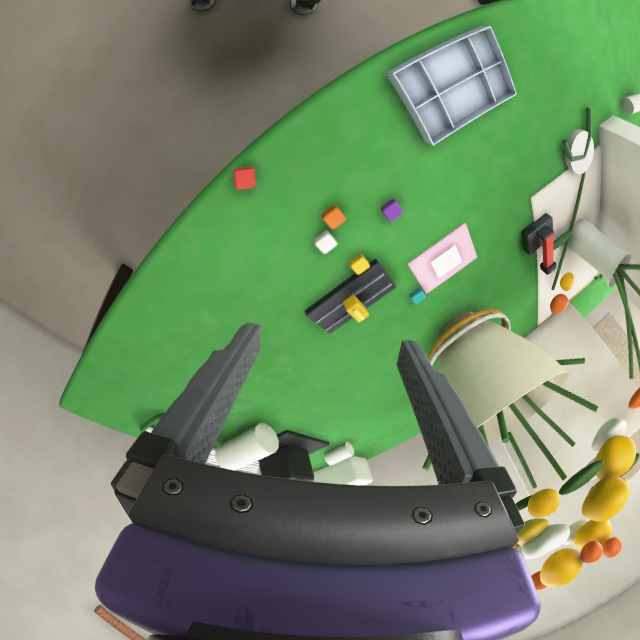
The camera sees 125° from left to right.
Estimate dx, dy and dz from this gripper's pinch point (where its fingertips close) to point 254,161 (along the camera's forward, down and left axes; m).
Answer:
(0.219, -0.250, 0.103)

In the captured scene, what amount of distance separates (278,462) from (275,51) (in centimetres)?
153.3

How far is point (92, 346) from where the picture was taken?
0.54 metres

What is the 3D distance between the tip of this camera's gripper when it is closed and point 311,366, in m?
0.61

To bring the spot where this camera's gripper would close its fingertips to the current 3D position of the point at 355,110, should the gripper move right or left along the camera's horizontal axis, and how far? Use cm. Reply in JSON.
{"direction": "right", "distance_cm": 4.7}

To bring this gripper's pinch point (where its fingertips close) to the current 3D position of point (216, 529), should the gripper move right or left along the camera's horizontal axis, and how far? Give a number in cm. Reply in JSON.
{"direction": "left", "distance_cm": 2.5}

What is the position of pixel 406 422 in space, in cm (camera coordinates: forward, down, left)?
(126.6, 47.5, -40.1)

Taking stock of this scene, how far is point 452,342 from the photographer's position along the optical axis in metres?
0.72

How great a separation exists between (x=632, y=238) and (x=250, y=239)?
1.08m

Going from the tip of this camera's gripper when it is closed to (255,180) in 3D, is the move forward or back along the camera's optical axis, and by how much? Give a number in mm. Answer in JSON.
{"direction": "forward", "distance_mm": 228}

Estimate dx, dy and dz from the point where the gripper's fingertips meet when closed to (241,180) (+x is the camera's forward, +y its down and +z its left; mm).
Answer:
(218, -218, 121)

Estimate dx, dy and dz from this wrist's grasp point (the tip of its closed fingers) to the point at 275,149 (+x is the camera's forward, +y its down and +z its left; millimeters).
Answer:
(213, -267, 72)

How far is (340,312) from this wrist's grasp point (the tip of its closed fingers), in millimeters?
462

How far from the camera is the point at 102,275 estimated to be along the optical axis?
1151 millimetres

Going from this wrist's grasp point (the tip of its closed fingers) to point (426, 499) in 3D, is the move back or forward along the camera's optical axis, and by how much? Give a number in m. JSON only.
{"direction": "back", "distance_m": 0.115}

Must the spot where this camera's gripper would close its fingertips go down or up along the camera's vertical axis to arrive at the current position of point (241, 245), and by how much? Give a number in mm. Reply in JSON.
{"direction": "up", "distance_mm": 143}

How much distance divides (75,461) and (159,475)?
5.608ft

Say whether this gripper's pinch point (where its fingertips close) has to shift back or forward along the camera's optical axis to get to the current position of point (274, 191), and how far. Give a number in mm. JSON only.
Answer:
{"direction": "forward", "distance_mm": 261}

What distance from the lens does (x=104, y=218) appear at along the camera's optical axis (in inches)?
38.44

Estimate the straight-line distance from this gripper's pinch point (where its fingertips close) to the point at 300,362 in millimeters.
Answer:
589
